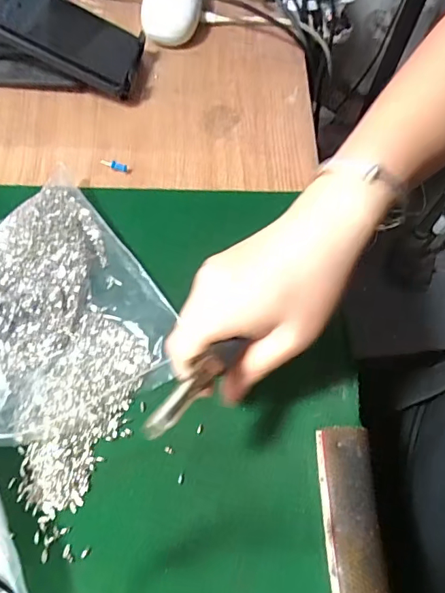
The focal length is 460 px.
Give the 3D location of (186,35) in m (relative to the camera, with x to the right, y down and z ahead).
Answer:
(-0.035, -0.249, 0.471)

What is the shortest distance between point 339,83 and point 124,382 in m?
1.329

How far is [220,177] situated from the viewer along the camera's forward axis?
399mm

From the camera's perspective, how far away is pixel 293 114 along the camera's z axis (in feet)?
1.432

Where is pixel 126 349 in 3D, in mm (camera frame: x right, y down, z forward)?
(-67, 37, 312)

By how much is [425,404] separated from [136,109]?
1.208ft

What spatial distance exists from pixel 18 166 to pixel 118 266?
0.463 feet

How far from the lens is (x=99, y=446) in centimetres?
28.2

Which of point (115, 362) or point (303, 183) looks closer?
point (115, 362)

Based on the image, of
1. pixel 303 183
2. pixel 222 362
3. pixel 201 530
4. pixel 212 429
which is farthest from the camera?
pixel 303 183

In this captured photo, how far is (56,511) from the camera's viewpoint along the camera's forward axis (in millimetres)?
261

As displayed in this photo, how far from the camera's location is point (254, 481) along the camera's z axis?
0.280 meters

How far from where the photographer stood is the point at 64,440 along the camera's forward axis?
0.278 metres

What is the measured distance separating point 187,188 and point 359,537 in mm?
289

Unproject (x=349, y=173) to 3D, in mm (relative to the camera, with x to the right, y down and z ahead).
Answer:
(63, -61, 240)

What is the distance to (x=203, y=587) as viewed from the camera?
0.246 meters

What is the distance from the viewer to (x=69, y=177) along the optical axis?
39.2 centimetres

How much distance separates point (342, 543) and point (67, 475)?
17.2 centimetres

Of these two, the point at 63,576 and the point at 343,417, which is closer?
the point at 63,576

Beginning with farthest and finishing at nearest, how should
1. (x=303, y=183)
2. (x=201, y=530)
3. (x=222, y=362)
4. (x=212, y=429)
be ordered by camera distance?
1. (x=303, y=183)
2. (x=212, y=429)
3. (x=201, y=530)
4. (x=222, y=362)

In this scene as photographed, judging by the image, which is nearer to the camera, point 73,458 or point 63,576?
point 63,576

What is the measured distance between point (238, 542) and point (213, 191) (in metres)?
0.268

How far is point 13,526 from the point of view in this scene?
0.837 ft
